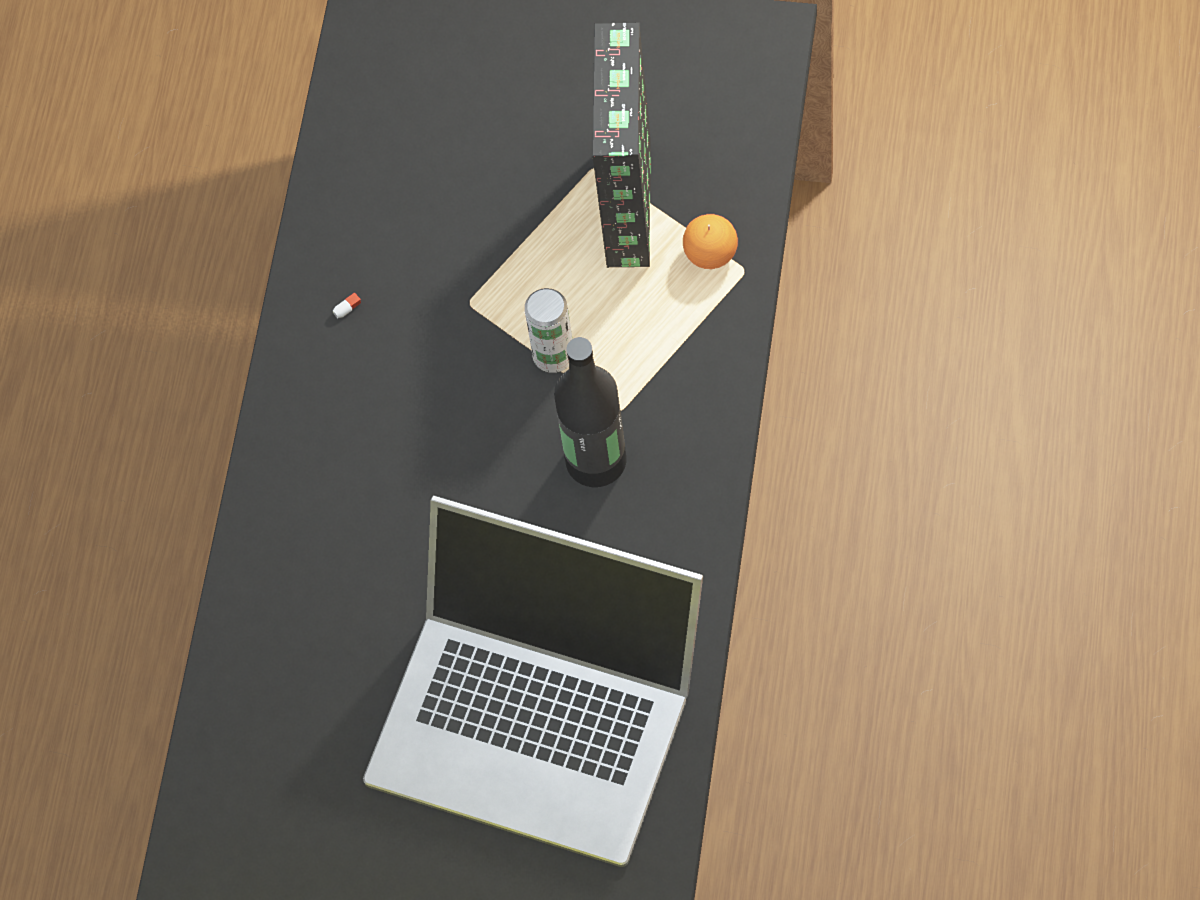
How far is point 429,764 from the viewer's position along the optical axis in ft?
12.783

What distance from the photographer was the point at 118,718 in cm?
462.4

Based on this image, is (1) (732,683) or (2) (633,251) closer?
(2) (633,251)

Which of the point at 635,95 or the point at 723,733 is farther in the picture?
the point at 723,733

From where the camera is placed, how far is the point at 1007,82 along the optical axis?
16.334 feet

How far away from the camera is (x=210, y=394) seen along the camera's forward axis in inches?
190.36

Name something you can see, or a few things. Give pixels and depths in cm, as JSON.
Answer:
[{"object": "bottle", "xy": [589, 419], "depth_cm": 388.2}, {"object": "plug", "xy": [346, 306], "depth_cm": 416.5}]

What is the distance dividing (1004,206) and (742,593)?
2.406ft

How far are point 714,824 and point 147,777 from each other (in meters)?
0.795

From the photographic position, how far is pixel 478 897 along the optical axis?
12.580 feet

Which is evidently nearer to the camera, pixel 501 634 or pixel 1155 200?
pixel 501 634

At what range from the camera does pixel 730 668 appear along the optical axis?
15.085 ft

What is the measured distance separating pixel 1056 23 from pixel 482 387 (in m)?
1.359

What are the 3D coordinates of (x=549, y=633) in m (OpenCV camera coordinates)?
(-0.060, 0.219, 3.919)

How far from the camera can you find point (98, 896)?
451.2 centimetres

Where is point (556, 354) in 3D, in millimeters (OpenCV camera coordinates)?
(-54, -118, 4073)

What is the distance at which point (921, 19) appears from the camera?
5.036 m

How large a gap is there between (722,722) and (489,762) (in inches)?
28.98
